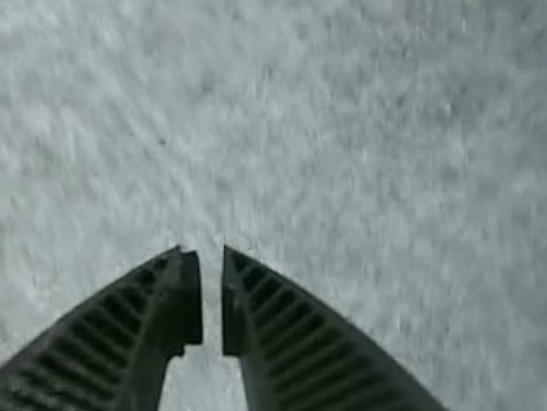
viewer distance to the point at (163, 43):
9.2 inches.
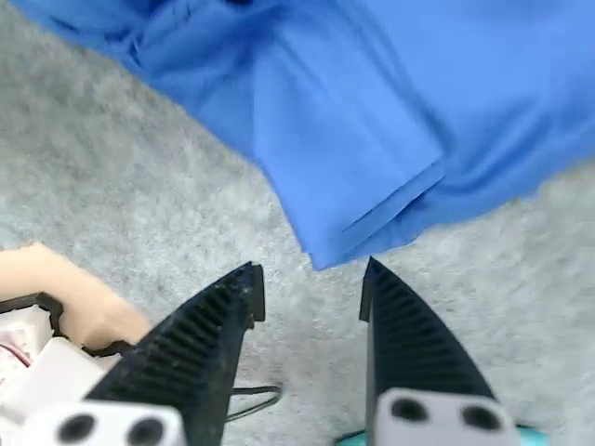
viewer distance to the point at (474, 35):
6.0 inches.
